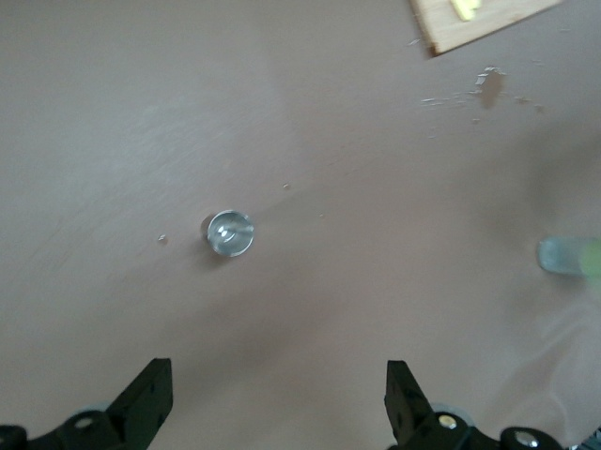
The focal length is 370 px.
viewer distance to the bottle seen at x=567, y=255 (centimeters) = 67.4
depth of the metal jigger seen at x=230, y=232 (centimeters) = 38.8
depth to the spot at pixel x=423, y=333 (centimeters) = 62.6
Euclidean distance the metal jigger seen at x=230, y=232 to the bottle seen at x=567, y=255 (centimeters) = 64.0
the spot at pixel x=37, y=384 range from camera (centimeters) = 42.5
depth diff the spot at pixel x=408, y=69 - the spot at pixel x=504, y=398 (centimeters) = -10.8
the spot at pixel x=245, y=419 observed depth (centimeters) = 51.8
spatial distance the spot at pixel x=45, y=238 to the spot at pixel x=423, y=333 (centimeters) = 57.4
